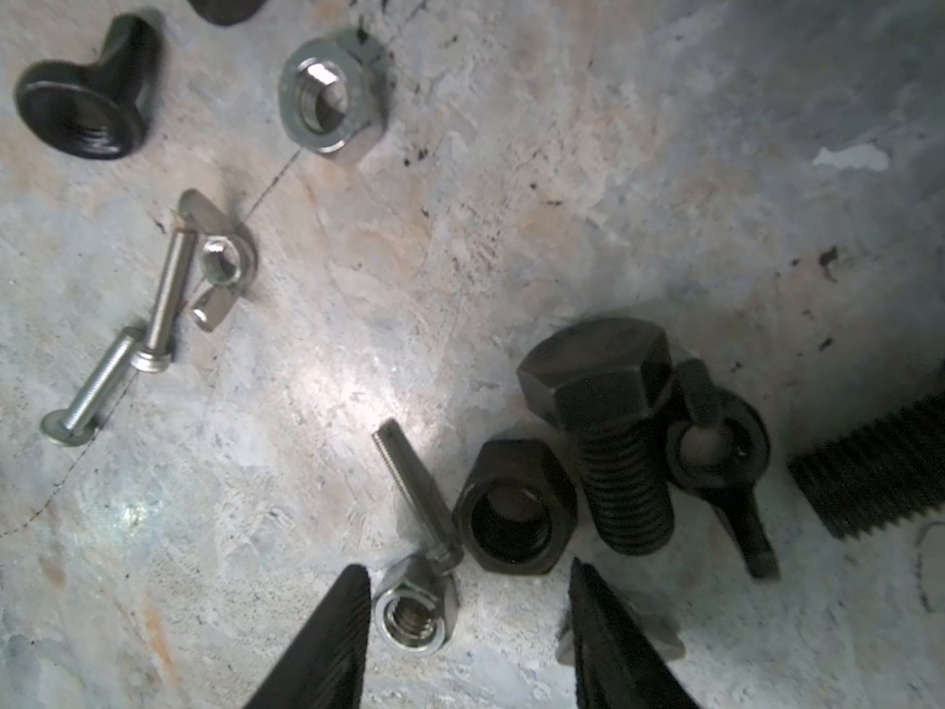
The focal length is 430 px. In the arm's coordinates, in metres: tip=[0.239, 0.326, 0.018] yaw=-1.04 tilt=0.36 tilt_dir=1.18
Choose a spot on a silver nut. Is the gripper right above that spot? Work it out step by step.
Silver nut: pixel (414, 619)
Spot straight below the gripper: (466, 557)
Offset right in the image ~ -0.012 m
Offset up in the image ~ -0.015 m
Image right, in the arm's axes = (cos(yaw), sin(yaw)) = (cos(-1.04), sin(-1.04)) = (0.506, -0.862)
Image up, in the arm's axes = (-sin(yaw), cos(yaw)) = (0.862, 0.506)
Move = offset right * image right + offset up * image up = -0.012 * (0.506, -0.862) + (-0.015) * (0.862, 0.506) = (-0.019, 0.003) m
Goal = tip + move = (0.239, 0.326) + (-0.019, 0.003) = (0.220, 0.329) m
Distance to move = sqrt((-0.019)**2 + 0.003**2) = 0.019 m
Lined up (within 0.02 m)? 0.019 < 0.02, so yes
